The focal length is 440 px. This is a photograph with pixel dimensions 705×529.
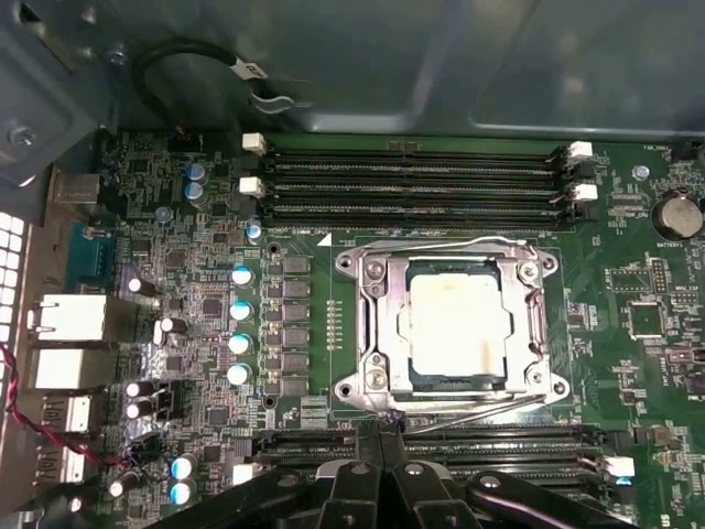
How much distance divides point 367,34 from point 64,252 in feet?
0.478

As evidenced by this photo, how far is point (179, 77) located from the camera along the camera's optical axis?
0.550 feet

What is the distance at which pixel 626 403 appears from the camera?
0.194 meters

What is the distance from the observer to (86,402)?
6.57 inches

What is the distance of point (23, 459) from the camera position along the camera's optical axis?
0.154 m

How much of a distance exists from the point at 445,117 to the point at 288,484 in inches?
6.55

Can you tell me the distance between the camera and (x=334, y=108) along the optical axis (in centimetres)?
19.8

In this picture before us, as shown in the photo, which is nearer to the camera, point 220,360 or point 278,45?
point 278,45

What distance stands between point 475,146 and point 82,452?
20.6 cm

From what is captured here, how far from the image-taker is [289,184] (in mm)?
202

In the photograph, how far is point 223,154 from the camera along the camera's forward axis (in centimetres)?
20.6

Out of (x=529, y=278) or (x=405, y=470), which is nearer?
(x=405, y=470)

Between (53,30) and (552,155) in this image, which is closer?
(53,30)

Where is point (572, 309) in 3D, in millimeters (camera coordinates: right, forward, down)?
(102, 201, 18)

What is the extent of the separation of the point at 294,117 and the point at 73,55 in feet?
0.297

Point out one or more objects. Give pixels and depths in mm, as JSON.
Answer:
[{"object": "metal socket bracket", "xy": [369, 332], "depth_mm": 190}, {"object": "cpu", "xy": [457, 324], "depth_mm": 188}]

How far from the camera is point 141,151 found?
20.4 centimetres

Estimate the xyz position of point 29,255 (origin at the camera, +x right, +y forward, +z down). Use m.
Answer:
(-0.116, 0.156, -0.006)
